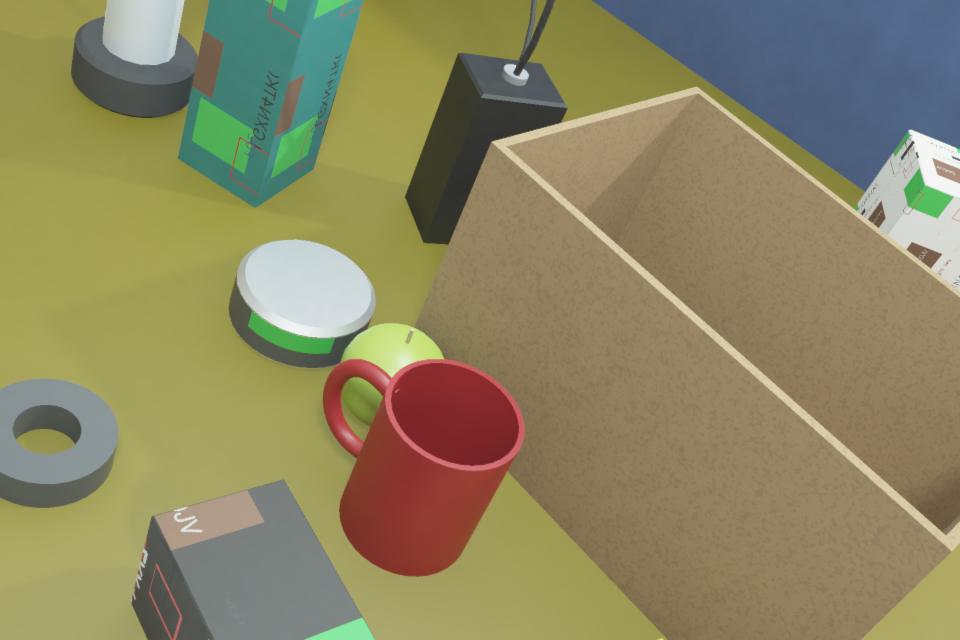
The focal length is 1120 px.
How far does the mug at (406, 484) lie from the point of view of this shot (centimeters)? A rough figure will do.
55
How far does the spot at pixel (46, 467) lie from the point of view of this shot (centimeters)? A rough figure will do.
54
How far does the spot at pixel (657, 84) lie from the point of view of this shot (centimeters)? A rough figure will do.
111
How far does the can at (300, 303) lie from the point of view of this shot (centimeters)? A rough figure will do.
66
